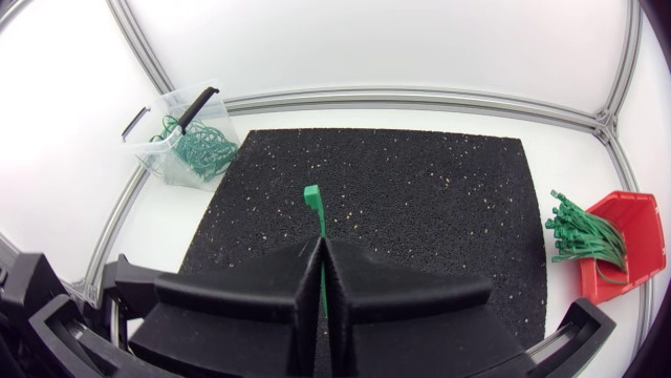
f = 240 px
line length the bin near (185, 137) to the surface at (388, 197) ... 36.6 cm
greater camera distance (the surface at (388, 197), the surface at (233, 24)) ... the surface at (233, 24)
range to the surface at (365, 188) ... 37.7 cm
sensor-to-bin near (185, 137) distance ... 37.3 cm
